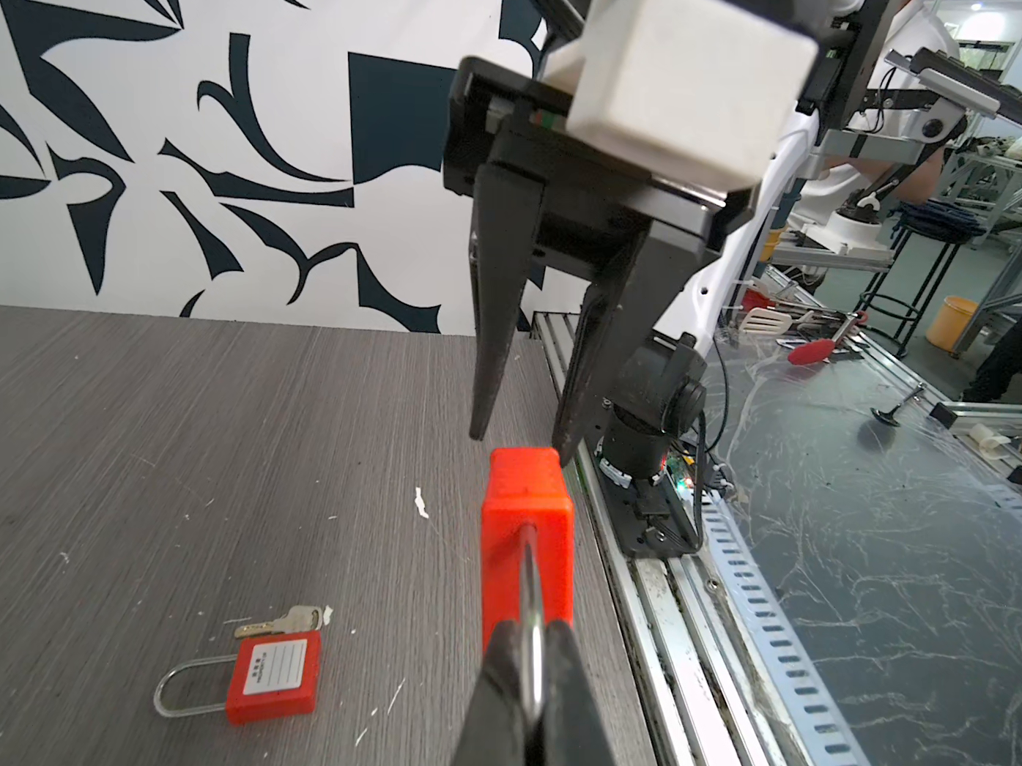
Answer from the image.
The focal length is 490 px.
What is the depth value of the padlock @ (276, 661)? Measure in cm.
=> 29.3 centimetres.
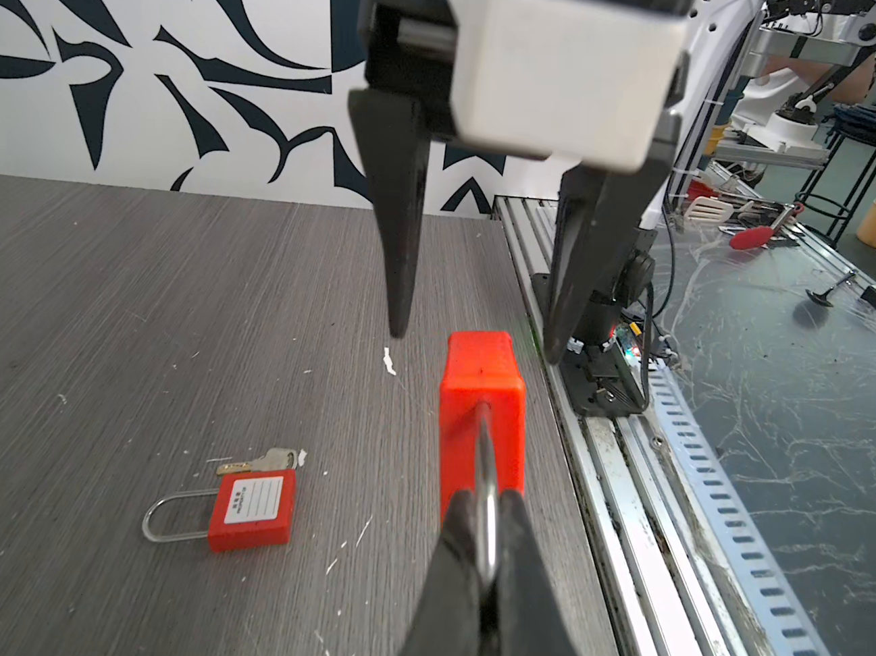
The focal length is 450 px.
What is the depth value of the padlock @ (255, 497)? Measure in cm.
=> 29.3 centimetres.
